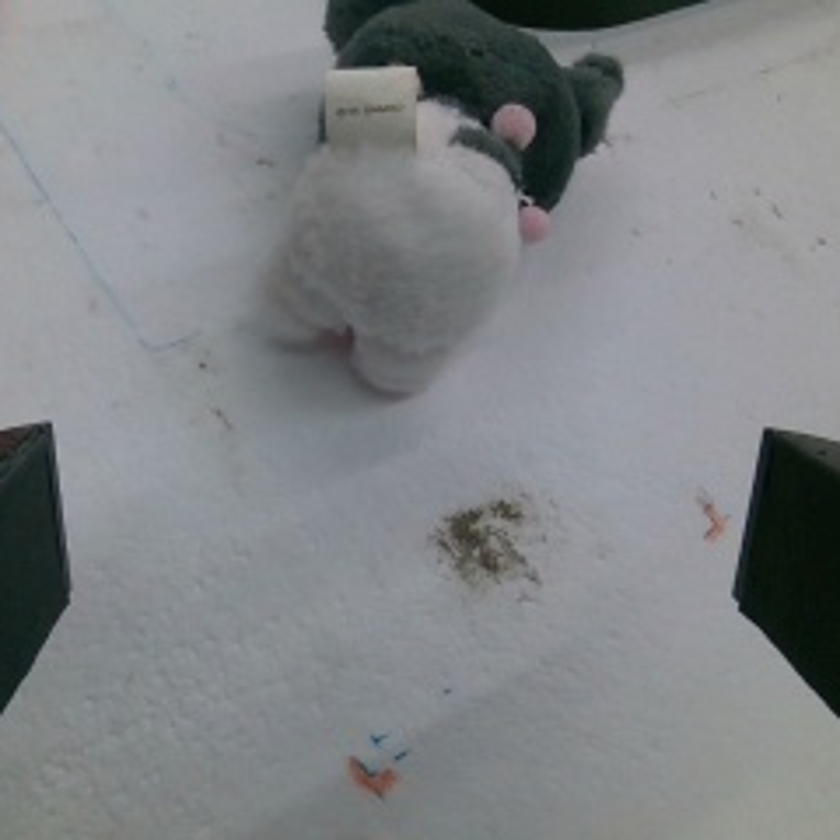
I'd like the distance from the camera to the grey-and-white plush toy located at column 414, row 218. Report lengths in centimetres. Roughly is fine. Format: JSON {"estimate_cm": 14}
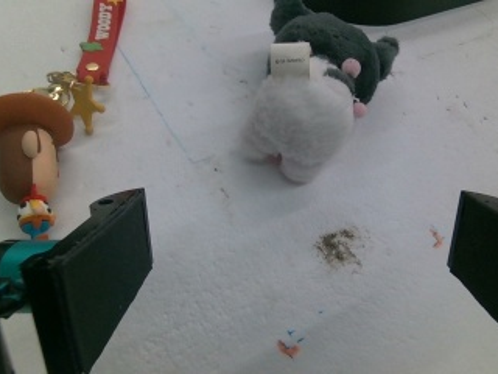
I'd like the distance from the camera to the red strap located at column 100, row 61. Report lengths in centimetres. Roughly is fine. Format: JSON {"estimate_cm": 21}
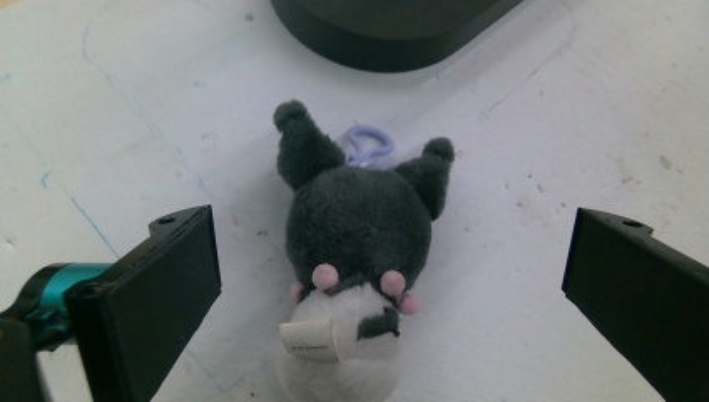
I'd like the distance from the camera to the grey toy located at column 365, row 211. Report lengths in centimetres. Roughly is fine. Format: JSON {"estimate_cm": 14}
